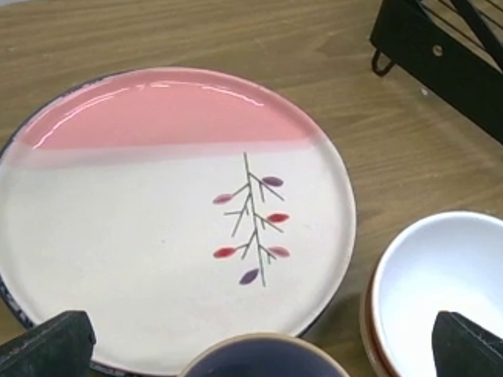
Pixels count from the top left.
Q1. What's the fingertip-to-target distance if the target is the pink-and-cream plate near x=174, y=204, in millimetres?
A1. 223 millimetres.

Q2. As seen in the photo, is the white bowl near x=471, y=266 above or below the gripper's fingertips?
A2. Above.

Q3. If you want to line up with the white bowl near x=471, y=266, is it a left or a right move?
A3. Right.

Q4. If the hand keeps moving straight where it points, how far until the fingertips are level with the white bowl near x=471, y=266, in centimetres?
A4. 14.0 centimetres.

